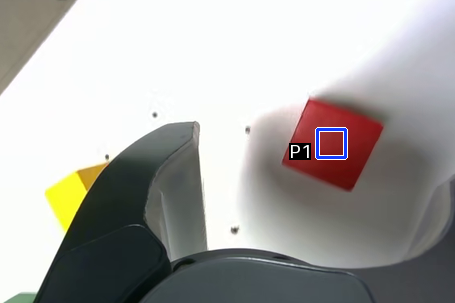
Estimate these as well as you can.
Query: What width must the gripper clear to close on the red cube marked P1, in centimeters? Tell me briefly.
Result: 4.2cm, roughly.
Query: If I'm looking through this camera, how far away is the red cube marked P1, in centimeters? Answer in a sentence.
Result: The camera is 17.7cm from the red cube marked P1.
